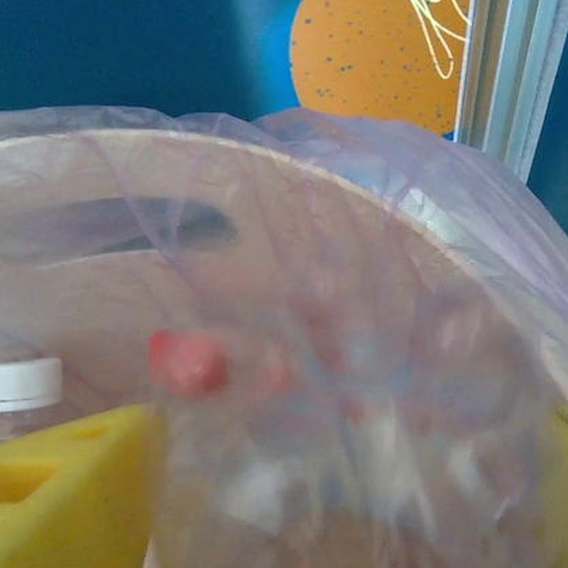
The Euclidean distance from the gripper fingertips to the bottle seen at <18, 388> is 17.0 cm.
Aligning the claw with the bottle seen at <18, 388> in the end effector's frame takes 12.9 cm left and 7.0 cm down.
